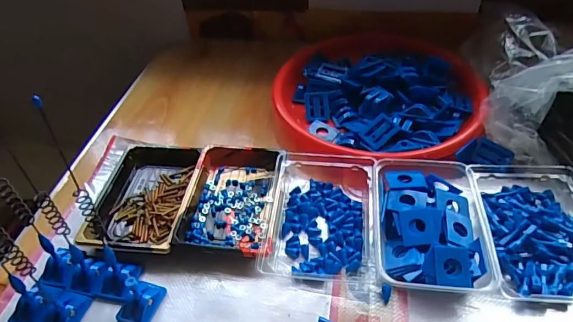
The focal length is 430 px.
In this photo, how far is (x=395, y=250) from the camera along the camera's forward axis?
444mm

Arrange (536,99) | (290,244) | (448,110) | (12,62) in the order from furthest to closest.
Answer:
(12,62) → (448,110) → (536,99) → (290,244)

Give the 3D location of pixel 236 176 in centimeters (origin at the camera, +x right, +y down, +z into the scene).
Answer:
(-6.5, 2.0, 55.5)

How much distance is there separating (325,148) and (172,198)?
0.204 m

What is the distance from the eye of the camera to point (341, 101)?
2.066ft

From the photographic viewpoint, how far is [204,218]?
0.500 m

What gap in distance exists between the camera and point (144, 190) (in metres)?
0.541

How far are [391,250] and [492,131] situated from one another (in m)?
0.247

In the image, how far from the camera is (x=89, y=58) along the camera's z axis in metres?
1.254

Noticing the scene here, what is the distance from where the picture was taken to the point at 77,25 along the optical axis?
120.6 cm

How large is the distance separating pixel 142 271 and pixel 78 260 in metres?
0.065

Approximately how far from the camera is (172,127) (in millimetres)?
651

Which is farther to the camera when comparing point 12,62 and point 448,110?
point 12,62

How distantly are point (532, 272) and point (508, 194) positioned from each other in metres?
0.103

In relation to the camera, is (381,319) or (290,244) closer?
(381,319)

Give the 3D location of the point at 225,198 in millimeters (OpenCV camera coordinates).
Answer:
(-75, 46, 521)

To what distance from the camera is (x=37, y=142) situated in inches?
49.01

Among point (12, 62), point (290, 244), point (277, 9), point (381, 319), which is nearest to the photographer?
point (381, 319)

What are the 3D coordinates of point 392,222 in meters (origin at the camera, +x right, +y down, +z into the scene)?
(0.114, 0.066, 0.459)

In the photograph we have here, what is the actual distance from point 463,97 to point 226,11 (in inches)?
17.62

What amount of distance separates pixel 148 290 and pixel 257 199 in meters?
0.162

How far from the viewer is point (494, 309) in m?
0.412

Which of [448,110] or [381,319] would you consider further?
[448,110]
